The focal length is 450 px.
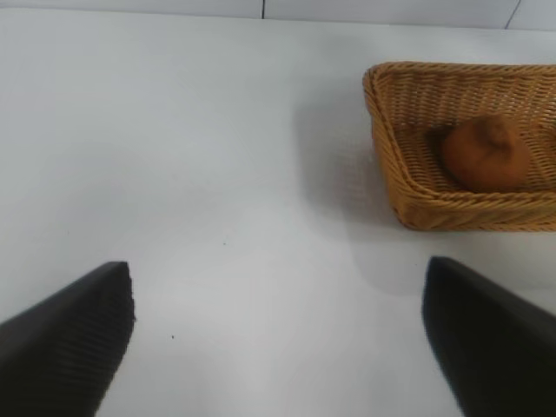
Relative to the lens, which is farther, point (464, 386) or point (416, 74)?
point (416, 74)

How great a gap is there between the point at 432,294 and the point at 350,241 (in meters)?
0.322

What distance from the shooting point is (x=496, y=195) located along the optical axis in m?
0.371

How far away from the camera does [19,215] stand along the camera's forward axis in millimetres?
425

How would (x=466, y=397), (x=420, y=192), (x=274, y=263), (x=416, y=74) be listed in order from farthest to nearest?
(x=416, y=74) → (x=274, y=263) → (x=420, y=192) → (x=466, y=397)

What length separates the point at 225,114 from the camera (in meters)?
0.537

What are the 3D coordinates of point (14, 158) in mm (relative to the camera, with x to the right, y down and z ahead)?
(-278, -40, 467)

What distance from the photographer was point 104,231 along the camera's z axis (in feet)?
1.386

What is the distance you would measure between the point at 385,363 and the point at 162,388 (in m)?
0.177

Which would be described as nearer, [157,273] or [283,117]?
[157,273]

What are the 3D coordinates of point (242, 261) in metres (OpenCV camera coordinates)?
(-0.038, 0.060, 0.416)

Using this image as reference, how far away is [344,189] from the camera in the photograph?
481 millimetres

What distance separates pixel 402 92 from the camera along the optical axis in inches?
19.79

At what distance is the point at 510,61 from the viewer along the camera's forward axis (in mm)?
658

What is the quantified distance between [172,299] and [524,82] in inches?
17.13

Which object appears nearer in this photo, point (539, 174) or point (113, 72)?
point (539, 174)

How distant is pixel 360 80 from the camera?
601 millimetres

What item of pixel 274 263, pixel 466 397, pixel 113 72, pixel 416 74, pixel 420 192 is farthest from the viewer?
pixel 113 72

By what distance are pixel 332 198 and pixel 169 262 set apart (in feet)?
0.580

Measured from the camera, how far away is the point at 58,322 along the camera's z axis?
0.087 m

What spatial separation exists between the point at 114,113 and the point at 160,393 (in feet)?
1.053

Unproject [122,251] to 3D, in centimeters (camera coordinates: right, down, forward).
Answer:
(-14.6, 5.0, 41.1)

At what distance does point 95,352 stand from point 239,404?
265 mm
